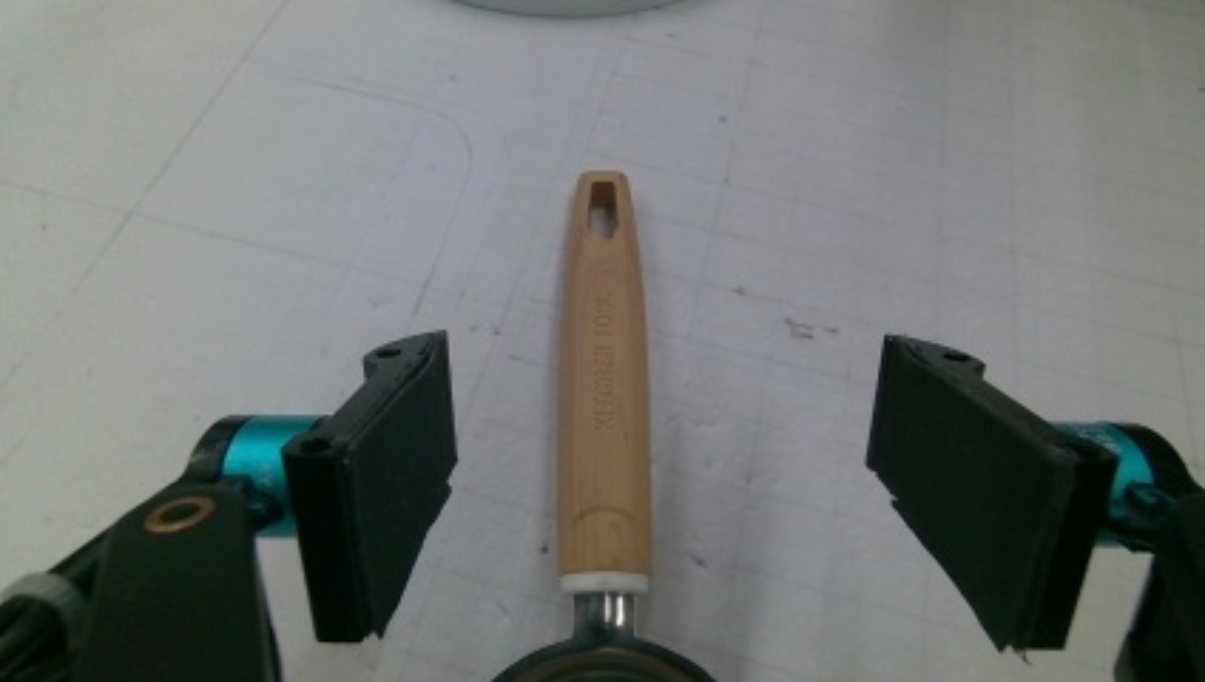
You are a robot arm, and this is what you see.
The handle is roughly 2.2 cm across.
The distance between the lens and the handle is 13.9 cm.
